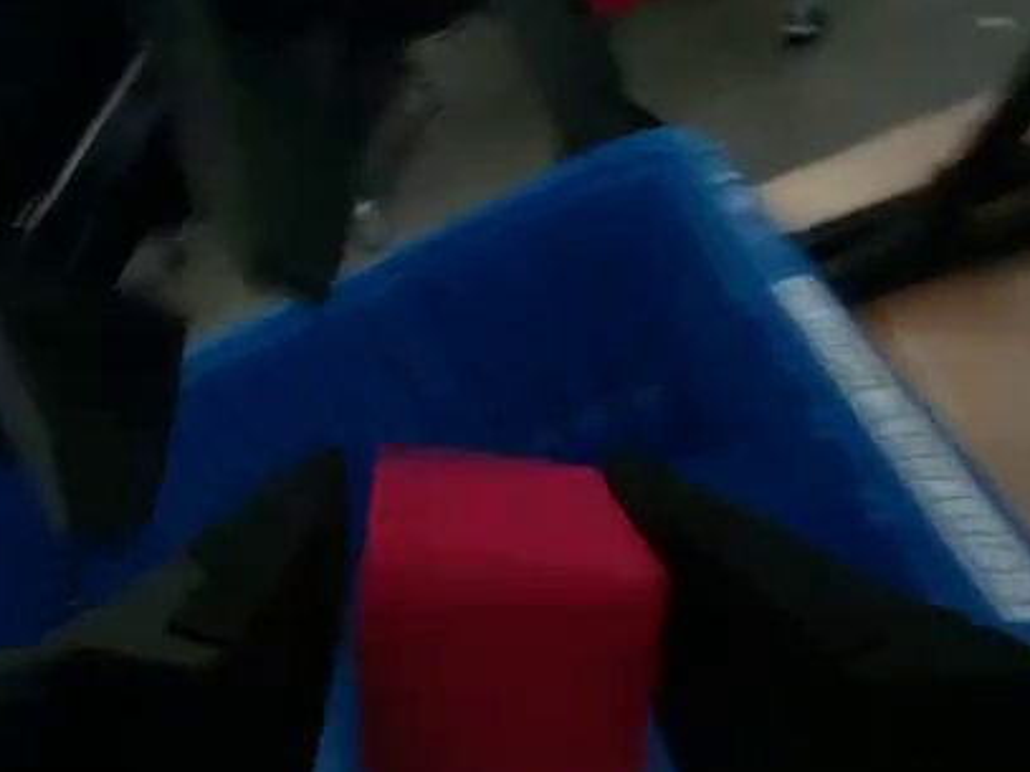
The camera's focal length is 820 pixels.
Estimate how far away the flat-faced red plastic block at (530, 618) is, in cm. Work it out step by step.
True size ≈ 2.9 cm
Endpoints: (358, 618), (661, 618)
Size in pixels = 661 - 358 = 303 px
Distance from the camera = focal length × true size / size in pixels = 820 × 2.9 / 303 = 7.8 cm
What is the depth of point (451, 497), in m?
0.09
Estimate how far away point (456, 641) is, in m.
0.08
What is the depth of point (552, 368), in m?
0.45
